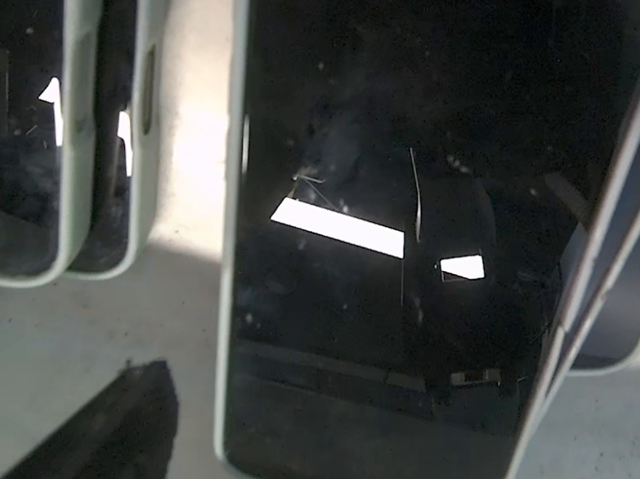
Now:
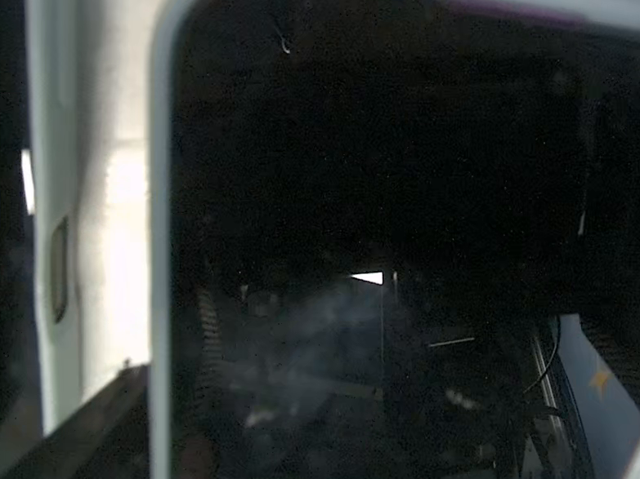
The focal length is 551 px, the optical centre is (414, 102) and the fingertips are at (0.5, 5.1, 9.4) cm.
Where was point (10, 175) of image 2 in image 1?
out of view
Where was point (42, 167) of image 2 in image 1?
out of view
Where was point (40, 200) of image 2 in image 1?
[141, 19]
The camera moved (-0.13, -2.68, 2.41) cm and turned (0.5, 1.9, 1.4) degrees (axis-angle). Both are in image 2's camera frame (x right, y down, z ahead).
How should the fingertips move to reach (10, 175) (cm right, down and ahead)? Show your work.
In image 1: out of view, so can't triangulate
Depth ≈ 8.1 cm
Right of the camera = (x - centre x) · depth / focal length = (10 - 414) · 8.1 / 551 = -5.9 cm
Down from the camera = (y - centre y) · depth / focal length = (175 - 102) · 8.1 / 551 = 1.1 cm
Offset = (right, down, depth) - fingertips = (-5.9, 1.1, 8.1) - (0.5, 5.1, 9.4) = (-6.4, -4.0, -1.3) cm
Between the fingers? no
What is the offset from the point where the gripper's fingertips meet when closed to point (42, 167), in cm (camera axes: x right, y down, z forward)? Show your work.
In image 1: out of view, so can't triangulate
Depth ≈ 8.3 cm
Right of the camera = (x - centre x) · depth / focal length = (42 - 414) · 8.3 / 551 = -5.6 cm
Down from the camera = (y - centre y) · depth / focal length = (167 - 102) · 8.3 / 551 = 1.0 cm
Offset = (right, down, depth) - fingertips = (-5.6, 1.0, 8.3) - (0.5, 5.1, 9.4) = (-6.1, -4.1, -1.1) cm
Between the fingers? no
